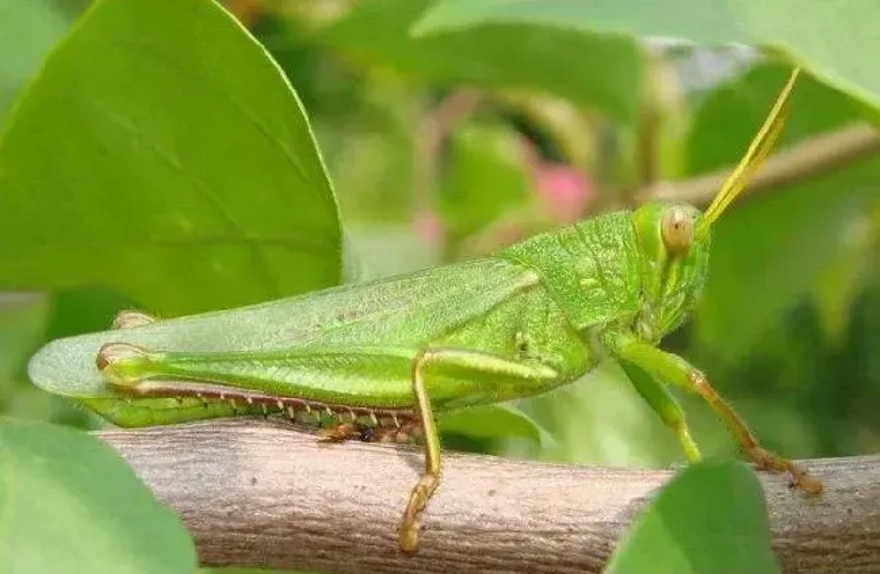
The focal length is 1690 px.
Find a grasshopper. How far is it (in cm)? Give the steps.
Position in the image: (435, 339)
Opposite edges: (39, 382), (700, 290)
Apparent size = sqrt((700 - 39)^2 + (382 - 290)^2) = 667 px
True size ≈ 5.8 cm
Depth = focal length * true size / apparent size = 1690 * 5.8 / 667 = 14.7 cm
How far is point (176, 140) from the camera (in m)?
0.144
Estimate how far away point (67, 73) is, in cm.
13.7
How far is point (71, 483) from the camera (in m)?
0.108
